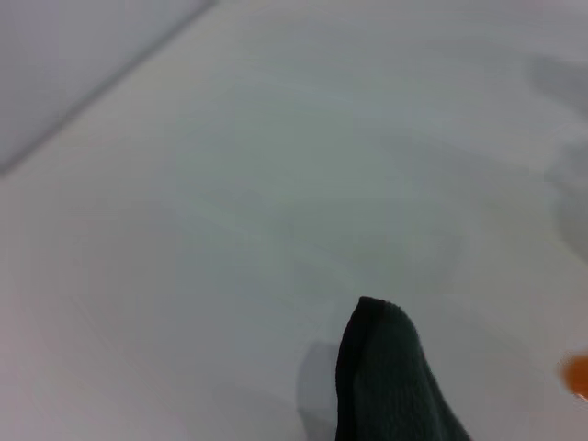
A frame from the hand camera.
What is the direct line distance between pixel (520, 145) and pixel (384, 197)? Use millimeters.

103 mm

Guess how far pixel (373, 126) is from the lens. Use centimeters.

37.4 cm

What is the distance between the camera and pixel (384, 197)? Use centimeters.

33.3 cm

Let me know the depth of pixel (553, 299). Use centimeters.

28.9 cm

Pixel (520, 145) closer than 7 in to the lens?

no

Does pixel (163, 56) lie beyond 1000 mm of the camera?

no

